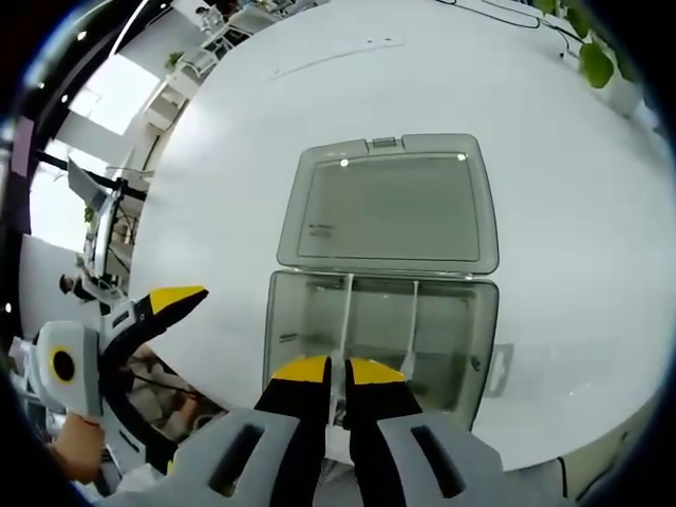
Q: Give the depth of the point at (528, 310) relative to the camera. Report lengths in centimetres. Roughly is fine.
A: roughly 13cm
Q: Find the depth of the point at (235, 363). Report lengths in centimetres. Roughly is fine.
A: roughly 23cm
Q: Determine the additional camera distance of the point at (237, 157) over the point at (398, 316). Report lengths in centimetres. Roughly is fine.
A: roughly 13cm
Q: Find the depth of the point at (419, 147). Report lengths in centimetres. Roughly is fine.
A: roughly 16cm
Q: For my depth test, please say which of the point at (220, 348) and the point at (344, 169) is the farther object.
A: the point at (220, 348)
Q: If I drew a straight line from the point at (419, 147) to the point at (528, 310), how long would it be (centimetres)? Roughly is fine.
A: roughly 16cm
